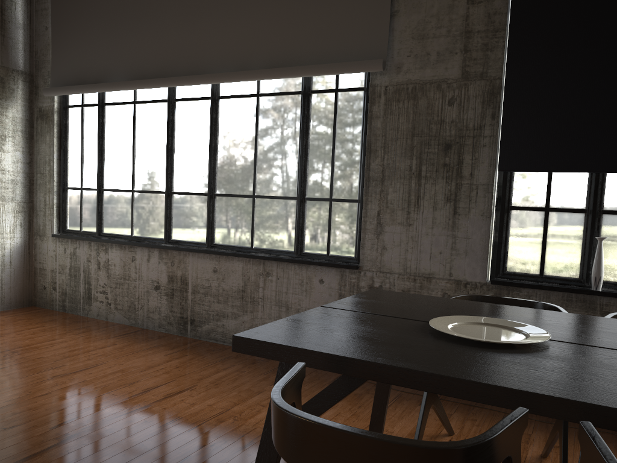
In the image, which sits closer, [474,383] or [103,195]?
[474,383]

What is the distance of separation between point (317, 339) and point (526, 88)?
3.13 m

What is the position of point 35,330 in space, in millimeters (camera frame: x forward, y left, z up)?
(5955, 3047, -906)

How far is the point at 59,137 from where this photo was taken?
6882 millimetres

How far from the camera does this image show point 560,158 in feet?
13.6

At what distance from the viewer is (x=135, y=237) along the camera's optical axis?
20.9ft

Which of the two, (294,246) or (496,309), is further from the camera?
(294,246)

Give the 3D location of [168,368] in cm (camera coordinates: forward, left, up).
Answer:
(484, 127, -109)

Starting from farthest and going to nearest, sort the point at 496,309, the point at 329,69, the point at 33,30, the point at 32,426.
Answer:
the point at 33,30 > the point at 329,69 > the point at 32,426 > the point at 496,309

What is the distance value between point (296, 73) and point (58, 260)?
408cm

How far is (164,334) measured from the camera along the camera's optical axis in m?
6.02

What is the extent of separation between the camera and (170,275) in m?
6.03

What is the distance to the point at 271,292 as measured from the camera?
213 inches

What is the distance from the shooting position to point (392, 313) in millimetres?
2799

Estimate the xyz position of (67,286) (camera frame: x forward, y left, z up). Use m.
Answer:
(6.85, 3.09, -0.48)

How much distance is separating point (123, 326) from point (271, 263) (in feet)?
7.10

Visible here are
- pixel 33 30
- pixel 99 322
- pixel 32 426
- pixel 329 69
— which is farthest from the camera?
pixel 33 30

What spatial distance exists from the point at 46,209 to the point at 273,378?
4.18m

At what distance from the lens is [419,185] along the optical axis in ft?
15.3

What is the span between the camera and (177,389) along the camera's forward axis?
14.2 feet

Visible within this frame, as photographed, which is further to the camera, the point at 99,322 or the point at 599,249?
the point at 99,322

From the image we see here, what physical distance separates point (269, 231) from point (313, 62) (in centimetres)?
171

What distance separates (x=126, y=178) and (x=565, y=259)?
15.9ft
